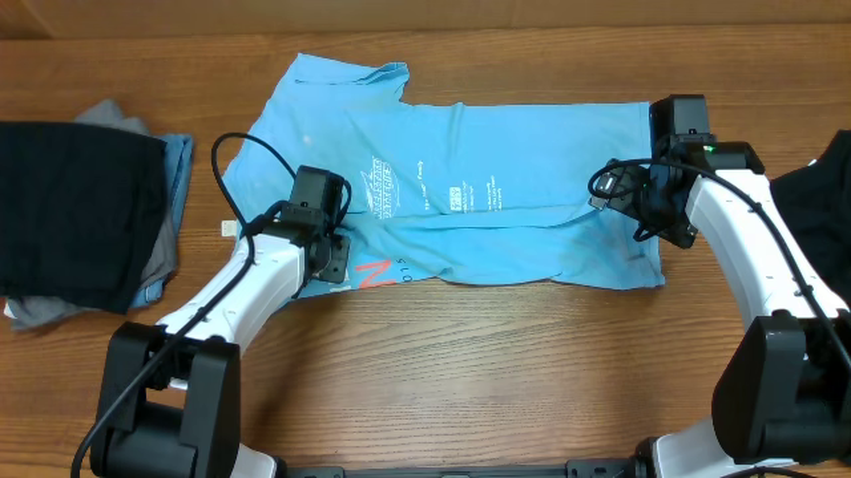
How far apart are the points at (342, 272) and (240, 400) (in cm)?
35.6
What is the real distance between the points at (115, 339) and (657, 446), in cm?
56.0
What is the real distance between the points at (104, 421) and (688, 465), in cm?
53.4
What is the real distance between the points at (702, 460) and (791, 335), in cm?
20.5
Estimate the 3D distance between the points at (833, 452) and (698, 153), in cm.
28.3
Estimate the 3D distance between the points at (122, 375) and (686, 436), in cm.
52.4
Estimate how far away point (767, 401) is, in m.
0.440
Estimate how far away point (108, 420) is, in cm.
44.2
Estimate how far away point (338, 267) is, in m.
0.819
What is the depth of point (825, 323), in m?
0.445
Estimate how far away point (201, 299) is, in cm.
50.5
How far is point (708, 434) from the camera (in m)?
0.564
